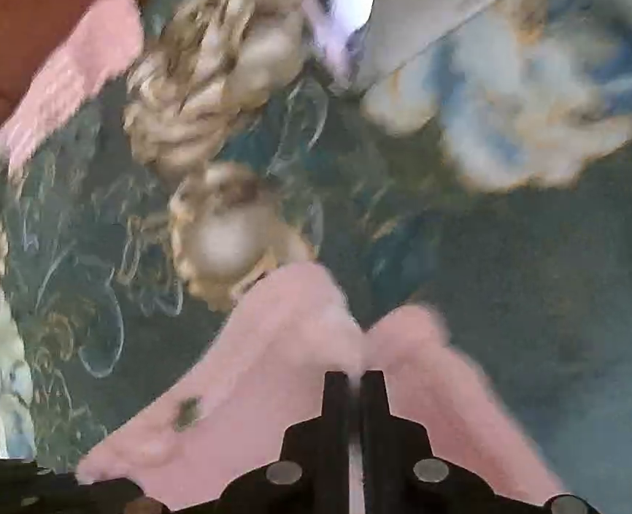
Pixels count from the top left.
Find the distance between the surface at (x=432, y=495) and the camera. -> 71 millimeters
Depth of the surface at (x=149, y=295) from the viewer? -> 285 millimeters
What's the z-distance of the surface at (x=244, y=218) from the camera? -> 270 millimeters
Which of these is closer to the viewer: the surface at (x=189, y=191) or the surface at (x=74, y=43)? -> the surface at (x=189, y=191)
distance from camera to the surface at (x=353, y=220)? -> 239 millimeters
